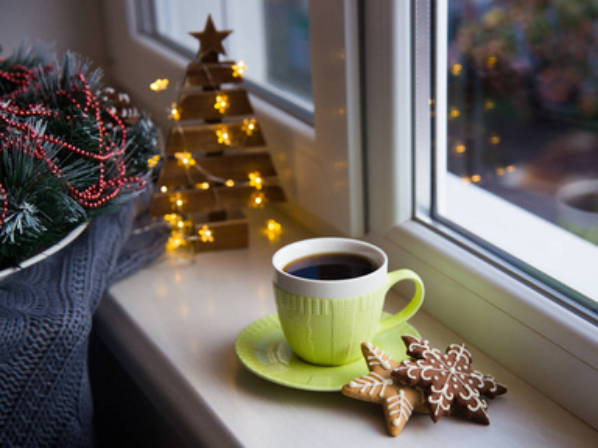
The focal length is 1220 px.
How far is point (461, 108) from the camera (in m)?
1.043
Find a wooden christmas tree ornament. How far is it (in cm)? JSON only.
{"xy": [214, 151], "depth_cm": 114.5}
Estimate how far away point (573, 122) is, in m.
0.925
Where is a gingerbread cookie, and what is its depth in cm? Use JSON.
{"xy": [447, 380], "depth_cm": 89.8}
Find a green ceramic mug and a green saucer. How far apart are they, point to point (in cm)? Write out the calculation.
Green ceramic mug: at (335, 297), depth ≈ 91.5 cm
Green saucer: at (299, 372), depth ≈ 94.9 cm
Offset across the image ≈ 6.6 cm
Depth offset = 94.9 − 91.5 = 3.4 cm
Total distance = √(offset across the image² + depth offset²) = √(6.6² + 3.4²) = 7.4 cm
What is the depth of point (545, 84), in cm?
94.2
